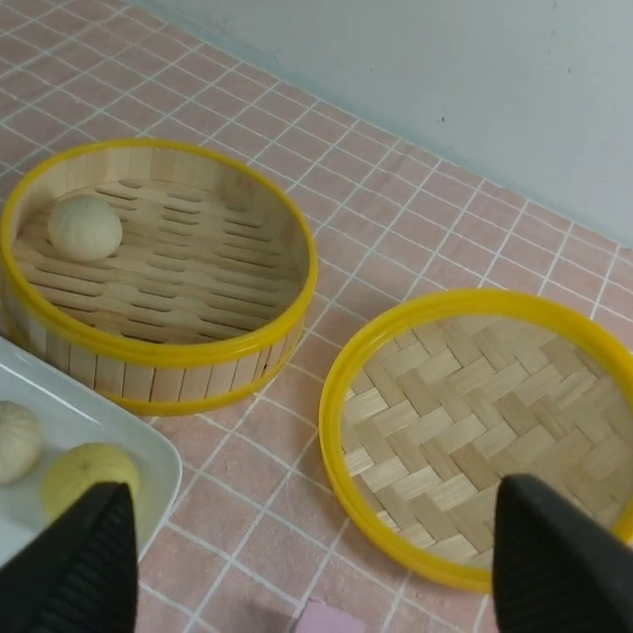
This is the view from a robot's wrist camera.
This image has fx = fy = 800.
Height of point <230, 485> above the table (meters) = 0.000
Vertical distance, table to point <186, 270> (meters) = 0.025
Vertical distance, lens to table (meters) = 0.445
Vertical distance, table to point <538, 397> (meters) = 0.043
